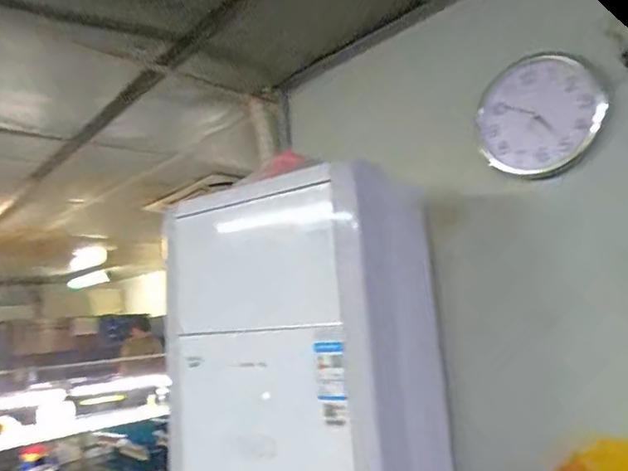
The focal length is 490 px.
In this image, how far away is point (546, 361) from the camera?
1190mm

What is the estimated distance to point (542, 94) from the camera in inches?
47.48

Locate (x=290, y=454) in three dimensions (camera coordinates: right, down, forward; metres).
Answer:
(-0.055, 0.512, 1.160)

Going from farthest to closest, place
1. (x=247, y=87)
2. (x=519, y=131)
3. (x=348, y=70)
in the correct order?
(x=247, y=87) > (x=348, y=70) > (x=519, y=131)

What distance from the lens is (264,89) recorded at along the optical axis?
204.0cm

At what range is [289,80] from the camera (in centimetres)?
184.6

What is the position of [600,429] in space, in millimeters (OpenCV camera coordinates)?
(629, 426, 1088)

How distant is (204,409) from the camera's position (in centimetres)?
118.0

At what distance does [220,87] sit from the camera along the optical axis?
2048mm

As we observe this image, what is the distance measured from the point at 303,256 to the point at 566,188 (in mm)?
815

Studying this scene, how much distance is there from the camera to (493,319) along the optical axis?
4.179 ft

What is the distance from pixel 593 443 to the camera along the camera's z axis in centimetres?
109.2

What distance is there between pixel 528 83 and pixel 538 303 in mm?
546

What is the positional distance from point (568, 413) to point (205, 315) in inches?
44.57

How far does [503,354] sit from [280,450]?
59.9 centimetres

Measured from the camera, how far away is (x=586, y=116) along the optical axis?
1133 mm

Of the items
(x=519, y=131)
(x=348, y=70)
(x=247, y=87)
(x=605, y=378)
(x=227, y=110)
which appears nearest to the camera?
(x=605, y=378)

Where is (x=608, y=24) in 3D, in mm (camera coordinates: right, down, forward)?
(649, -466, 1092)

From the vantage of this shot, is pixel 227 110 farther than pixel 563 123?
Yes

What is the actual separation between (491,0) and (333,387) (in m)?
1.012

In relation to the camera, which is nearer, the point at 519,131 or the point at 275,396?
the point at 275,396

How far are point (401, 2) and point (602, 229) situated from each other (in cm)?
78.5

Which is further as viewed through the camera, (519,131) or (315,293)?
(315,293)
